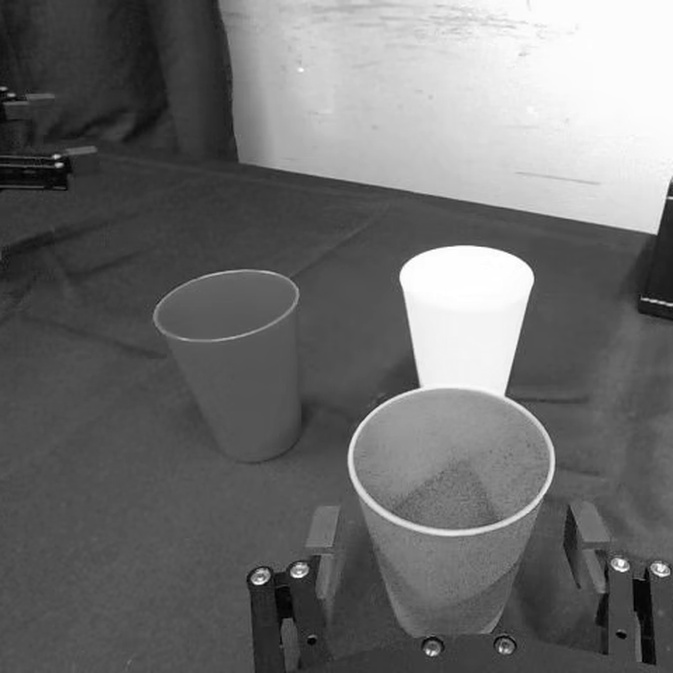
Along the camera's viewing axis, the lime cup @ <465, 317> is 24.3 cm out.
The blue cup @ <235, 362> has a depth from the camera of 23.3 cm.
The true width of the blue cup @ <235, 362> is 5.4 cm.
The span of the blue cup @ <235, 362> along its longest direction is 9.4 cm.
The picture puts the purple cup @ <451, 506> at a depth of 22.1 cm.
